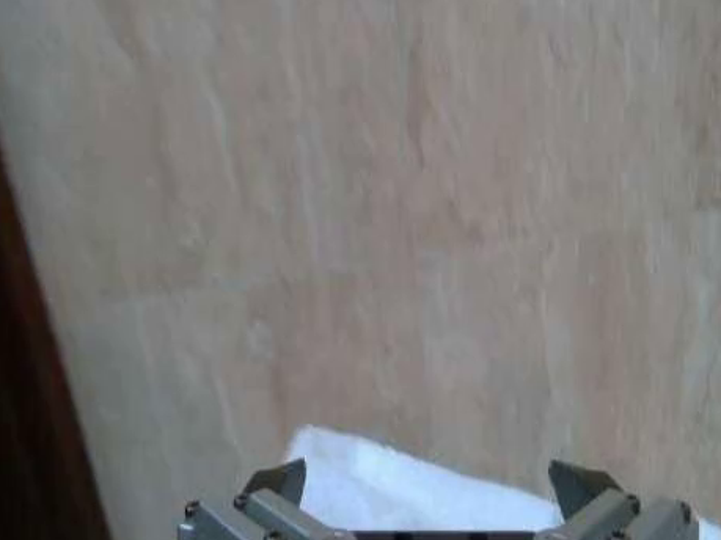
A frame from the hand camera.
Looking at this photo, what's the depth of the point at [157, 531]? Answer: 428 millimetres
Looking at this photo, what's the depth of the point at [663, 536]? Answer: 132 millimetres
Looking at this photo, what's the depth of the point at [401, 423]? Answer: 393 millimetres
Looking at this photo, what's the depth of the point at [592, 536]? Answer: 129 millimetres
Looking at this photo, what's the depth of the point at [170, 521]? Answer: 427 millimetres
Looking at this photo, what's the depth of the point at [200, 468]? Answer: 414 millimetres
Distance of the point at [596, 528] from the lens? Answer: 131 millimetres
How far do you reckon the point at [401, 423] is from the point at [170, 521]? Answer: 203 millimetres
